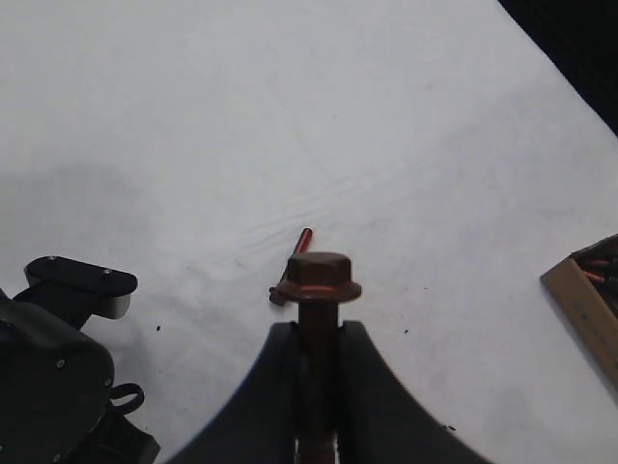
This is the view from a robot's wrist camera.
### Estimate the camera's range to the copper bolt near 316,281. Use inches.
Depth: 3.9in.

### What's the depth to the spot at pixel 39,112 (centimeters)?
47.6cm or so.

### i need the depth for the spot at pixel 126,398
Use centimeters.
37.0cm from the camera.

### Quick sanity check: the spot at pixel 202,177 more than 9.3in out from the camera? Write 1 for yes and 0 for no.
1

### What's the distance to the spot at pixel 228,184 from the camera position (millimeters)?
The spot at pixel 228,184 sits about 451mm away.

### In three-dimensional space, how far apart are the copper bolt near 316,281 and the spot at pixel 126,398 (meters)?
Close to 0.334m.

